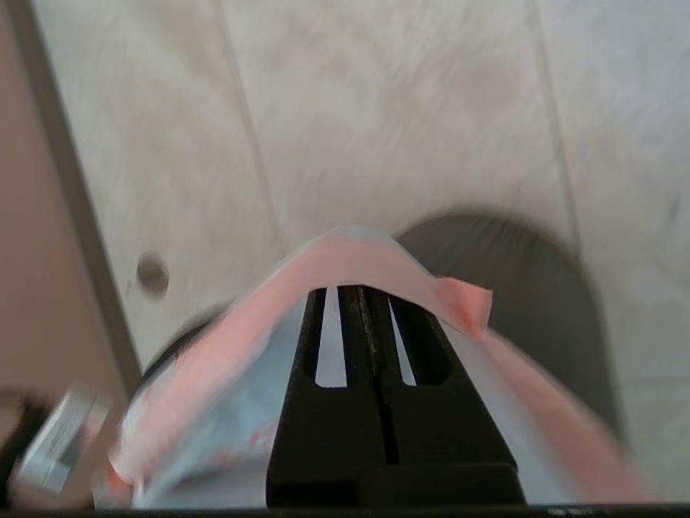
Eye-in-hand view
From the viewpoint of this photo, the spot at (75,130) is 648 millimetres away.
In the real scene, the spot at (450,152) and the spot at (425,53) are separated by 90 millimetres, point to point.
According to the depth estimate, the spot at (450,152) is 425 millimetres from the camera.
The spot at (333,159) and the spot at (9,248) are 427 millimetres apart.
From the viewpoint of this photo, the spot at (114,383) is 650 millimetres away.
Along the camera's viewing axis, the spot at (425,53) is 415 millimetres out.
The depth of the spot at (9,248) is 558 millimetres.
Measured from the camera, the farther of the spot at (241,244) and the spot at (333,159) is the spot at (241,244).
